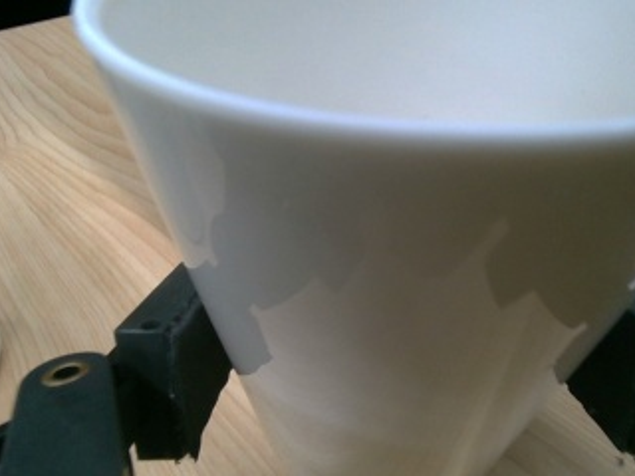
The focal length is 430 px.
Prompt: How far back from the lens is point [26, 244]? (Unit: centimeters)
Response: about 23.3 centimeters

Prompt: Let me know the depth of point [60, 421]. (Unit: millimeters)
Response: about 55 millimeters

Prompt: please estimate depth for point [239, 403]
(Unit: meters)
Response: about 0.169 meters

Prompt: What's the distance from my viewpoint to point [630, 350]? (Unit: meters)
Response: about 0.067 meters

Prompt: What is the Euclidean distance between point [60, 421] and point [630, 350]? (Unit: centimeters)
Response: about 8.3 centimeters

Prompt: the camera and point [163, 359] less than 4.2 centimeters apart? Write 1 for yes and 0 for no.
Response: 0

